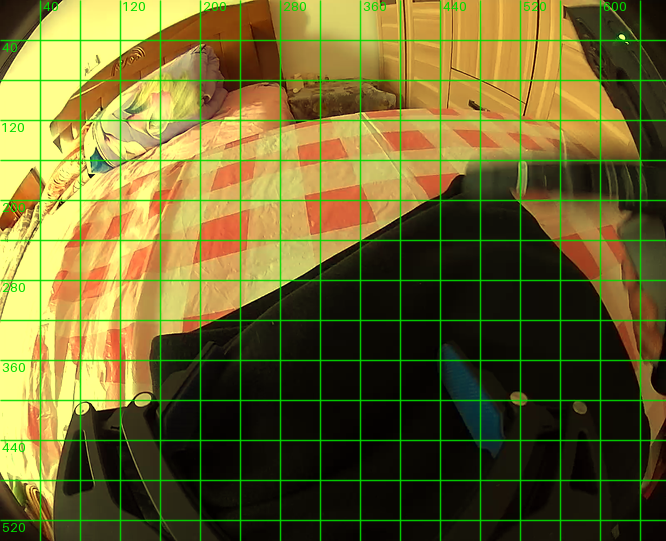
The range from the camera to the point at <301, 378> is 0.096 m.
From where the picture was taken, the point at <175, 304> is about 0.189 m away.
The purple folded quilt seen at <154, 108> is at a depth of 0.651 m.
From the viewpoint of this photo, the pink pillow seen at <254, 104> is 0.829 m away.
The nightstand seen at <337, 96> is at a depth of 1.065 m.
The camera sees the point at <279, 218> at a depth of 0.231 m.
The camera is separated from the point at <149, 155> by 0.727 m.
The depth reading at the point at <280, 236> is 0.217 m.
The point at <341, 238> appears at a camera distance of 0.208 m.
